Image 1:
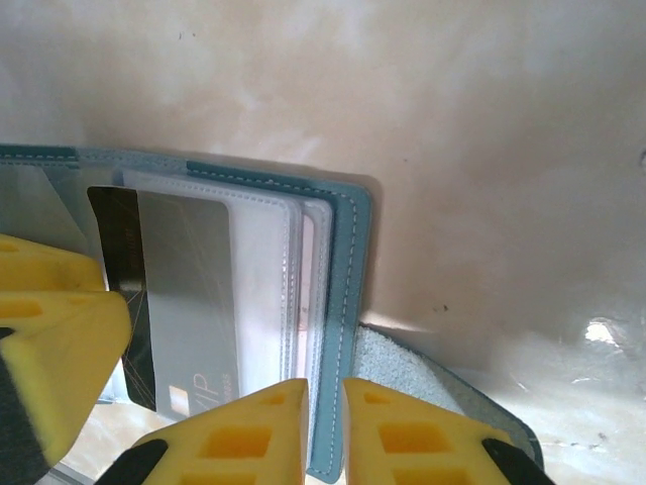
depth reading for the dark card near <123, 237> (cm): 12.6
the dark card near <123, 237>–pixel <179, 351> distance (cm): 4.1
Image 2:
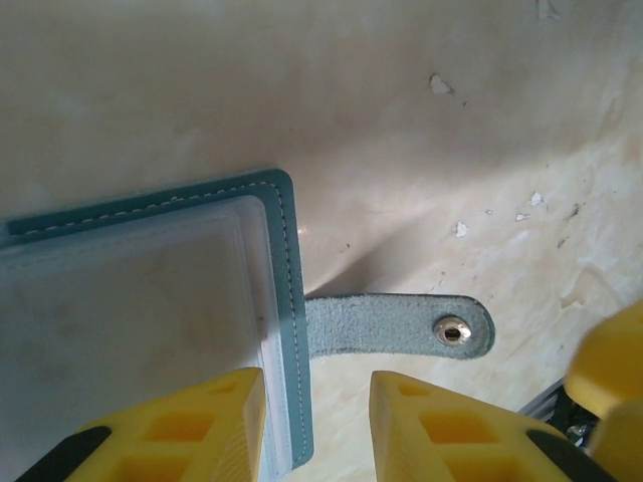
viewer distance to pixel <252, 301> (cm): 10.4
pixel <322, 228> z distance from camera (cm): 11.2
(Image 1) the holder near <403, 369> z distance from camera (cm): 11.3
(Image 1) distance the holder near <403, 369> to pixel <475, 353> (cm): 2.0
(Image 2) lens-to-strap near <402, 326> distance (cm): 11.8
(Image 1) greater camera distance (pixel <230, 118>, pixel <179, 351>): pixel <179, 351>
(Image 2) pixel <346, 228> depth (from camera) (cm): 11.7
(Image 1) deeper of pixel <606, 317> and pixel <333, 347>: pixel <333, 347>
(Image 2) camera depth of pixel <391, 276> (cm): 13.6
